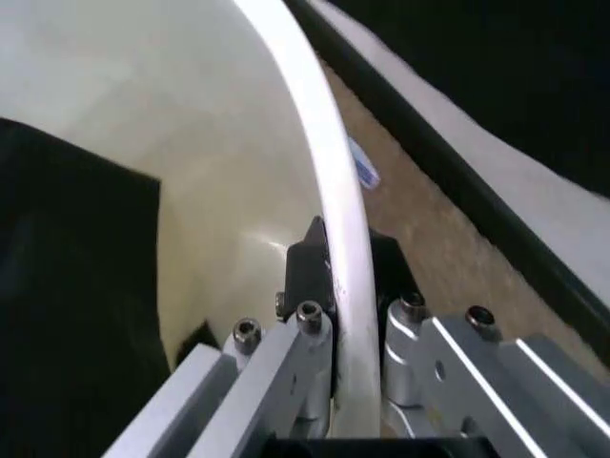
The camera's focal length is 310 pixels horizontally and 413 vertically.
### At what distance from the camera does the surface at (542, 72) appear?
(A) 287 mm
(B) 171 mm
B

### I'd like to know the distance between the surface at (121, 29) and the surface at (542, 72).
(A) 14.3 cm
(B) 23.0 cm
B

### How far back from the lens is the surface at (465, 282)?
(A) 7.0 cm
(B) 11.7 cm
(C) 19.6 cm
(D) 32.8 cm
D

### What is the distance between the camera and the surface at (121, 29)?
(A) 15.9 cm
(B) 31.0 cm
A

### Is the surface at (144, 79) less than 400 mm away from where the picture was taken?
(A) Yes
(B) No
A

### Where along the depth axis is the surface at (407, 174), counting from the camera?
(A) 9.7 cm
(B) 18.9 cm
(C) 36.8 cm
C

